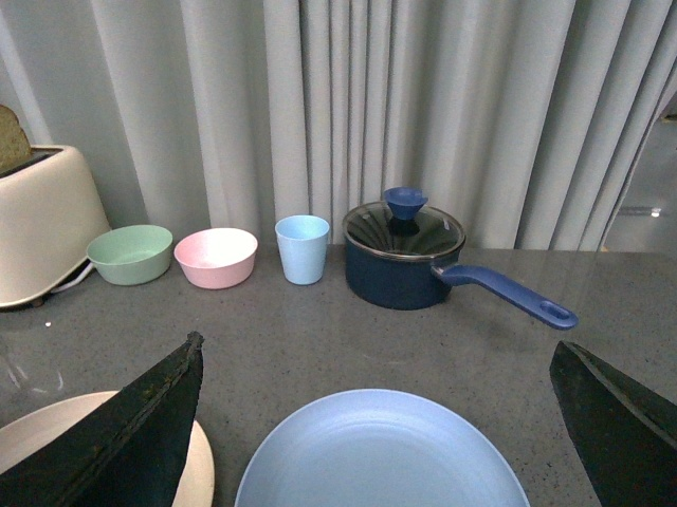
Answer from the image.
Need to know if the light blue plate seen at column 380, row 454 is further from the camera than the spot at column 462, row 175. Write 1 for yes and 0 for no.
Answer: 0
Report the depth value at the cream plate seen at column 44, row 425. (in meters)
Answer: 0.370 m
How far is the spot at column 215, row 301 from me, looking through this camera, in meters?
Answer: 0.567 m
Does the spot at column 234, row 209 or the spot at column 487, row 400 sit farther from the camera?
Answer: The spot at column 234, row 209
